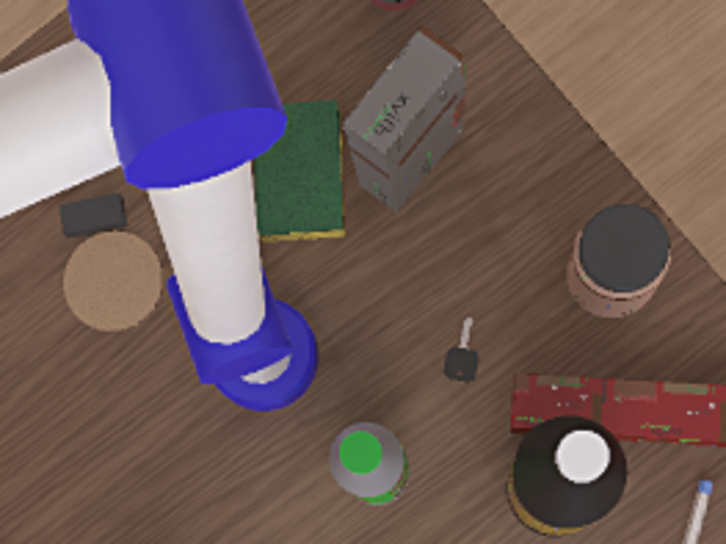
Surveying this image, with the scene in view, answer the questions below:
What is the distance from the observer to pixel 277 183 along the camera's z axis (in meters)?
1.193

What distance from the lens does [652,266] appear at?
1076 millimetres

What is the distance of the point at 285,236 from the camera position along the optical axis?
3.915 ft

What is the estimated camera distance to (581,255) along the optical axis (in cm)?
108.3

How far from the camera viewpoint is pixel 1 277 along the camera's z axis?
122.2 cm
